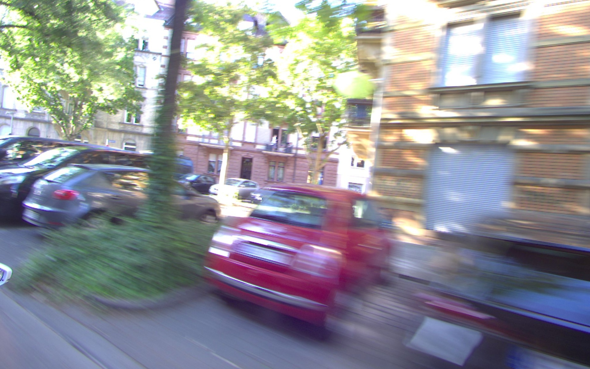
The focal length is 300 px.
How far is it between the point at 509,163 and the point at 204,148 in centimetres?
2737

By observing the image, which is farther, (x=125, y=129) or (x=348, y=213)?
(x=125, y=129)

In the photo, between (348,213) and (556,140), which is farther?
(556,140)

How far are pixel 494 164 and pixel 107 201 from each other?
9371mm

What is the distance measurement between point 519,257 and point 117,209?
194 inches

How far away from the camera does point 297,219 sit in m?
4.12

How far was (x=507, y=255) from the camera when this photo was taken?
66.8 inches

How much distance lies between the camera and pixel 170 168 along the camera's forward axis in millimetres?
4380

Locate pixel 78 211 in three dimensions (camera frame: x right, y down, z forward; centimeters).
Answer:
(-367, 30, 511)

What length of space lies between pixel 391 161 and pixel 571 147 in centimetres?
428

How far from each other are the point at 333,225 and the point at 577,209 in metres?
7.64

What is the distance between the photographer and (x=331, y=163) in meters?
32.7

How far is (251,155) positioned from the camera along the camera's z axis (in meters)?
32.1

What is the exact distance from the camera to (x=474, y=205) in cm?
850

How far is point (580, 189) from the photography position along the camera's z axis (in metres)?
7.30

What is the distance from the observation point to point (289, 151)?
1231 inches

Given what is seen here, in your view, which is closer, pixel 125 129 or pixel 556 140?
pixel 556 140

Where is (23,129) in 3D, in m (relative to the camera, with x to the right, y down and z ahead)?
(-27.26, -6.09, 30.31)

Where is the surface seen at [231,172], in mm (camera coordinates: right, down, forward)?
(-6809, -2089, 31981)

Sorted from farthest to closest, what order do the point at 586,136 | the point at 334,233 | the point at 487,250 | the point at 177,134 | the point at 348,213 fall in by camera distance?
the point at 586,136
the point at 177,134
the point at 348,213
the point at 334,233
the point at 487,250

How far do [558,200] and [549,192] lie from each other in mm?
266

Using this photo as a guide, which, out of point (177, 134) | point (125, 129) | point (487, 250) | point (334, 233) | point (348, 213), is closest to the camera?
point (487, 250)

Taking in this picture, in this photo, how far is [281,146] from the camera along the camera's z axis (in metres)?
32.3
